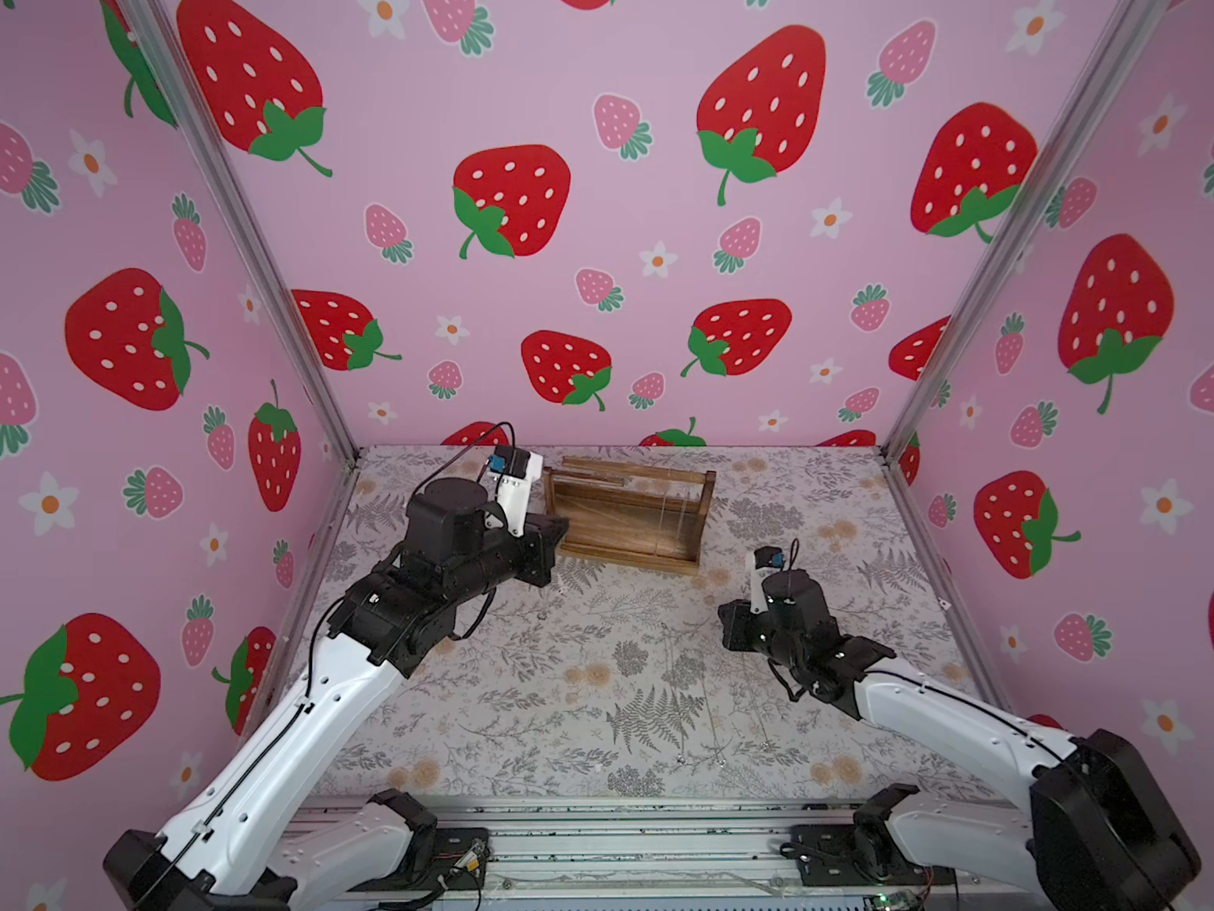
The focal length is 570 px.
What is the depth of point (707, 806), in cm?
82.0
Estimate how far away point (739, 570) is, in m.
1.045
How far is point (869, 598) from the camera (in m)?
1.008
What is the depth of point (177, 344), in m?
0.772
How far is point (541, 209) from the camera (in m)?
0.890
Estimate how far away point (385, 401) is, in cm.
118.0
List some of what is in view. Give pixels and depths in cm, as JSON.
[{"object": "aluminium base rail", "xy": [563, 869], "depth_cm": 75.3}]
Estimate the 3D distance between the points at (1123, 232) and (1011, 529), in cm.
43.1
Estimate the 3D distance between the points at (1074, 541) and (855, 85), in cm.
69.6
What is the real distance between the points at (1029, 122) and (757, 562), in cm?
73.0
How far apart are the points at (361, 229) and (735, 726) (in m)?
0.977
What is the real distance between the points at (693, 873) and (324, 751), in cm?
54.4
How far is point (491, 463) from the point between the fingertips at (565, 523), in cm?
15.3
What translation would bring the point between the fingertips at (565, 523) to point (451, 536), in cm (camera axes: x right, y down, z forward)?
-9.2, 0.5, -19.3
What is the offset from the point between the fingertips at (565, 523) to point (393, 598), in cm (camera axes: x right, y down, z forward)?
-13.7, 5.7, -21.2
